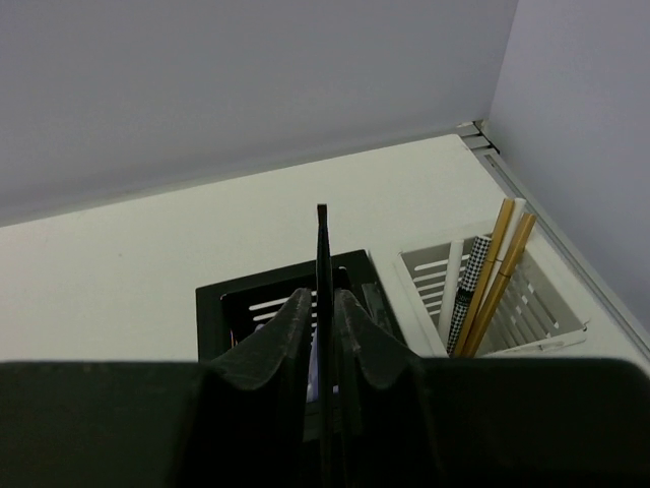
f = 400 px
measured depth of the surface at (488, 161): 518 millimeters
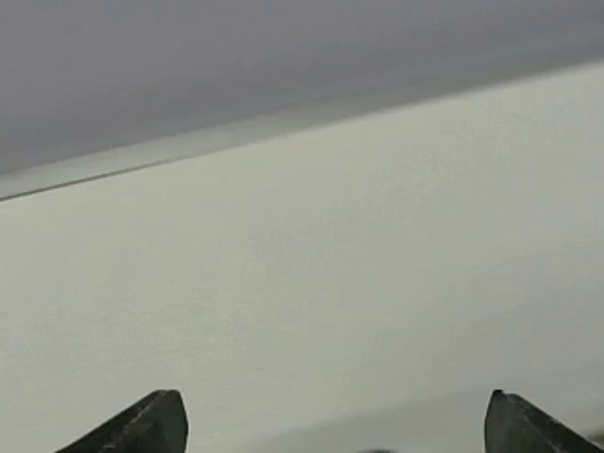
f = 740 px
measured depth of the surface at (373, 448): 385 millimeters
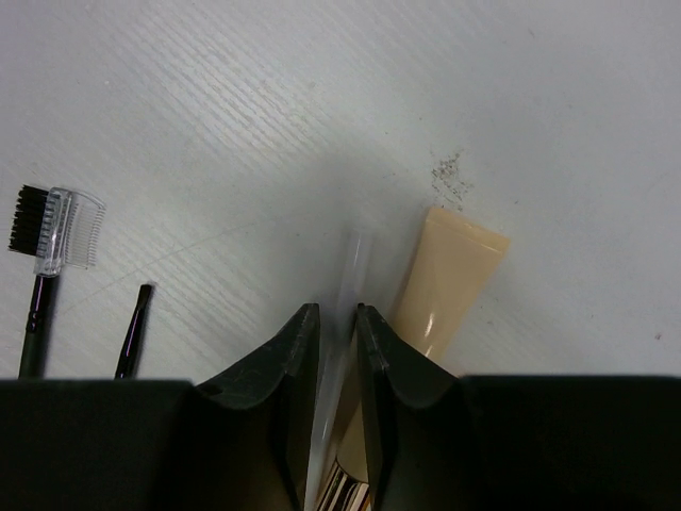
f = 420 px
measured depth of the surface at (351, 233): 145 millimeters
